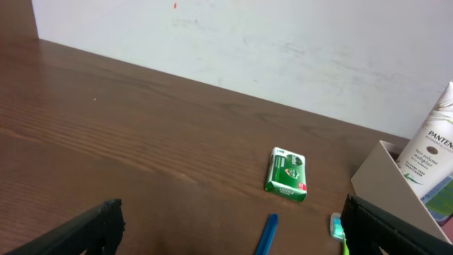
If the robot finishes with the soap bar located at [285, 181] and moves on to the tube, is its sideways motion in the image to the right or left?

Right.

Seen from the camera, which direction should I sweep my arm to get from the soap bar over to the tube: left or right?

Right.

